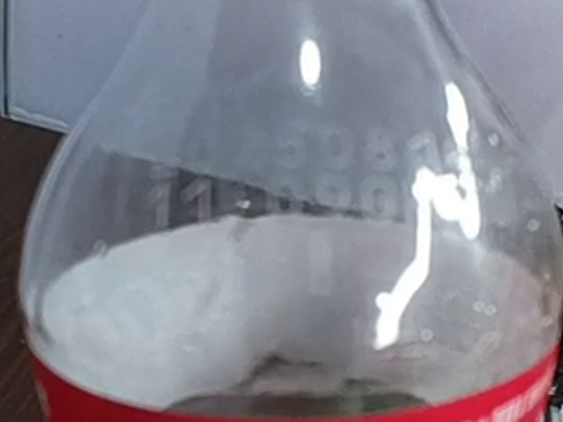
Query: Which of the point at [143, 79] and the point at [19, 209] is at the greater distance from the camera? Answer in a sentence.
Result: The point at [19, 209] is deeper.
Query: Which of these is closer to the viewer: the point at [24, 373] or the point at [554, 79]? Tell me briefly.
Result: The point at [24, 373].
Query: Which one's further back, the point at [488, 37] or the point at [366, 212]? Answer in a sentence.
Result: The farther one is the point at [488, 37].
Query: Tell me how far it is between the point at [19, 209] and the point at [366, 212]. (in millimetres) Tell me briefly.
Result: Estimated: 653 mm.
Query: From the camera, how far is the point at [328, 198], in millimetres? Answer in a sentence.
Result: I'd estimate 49 mm.
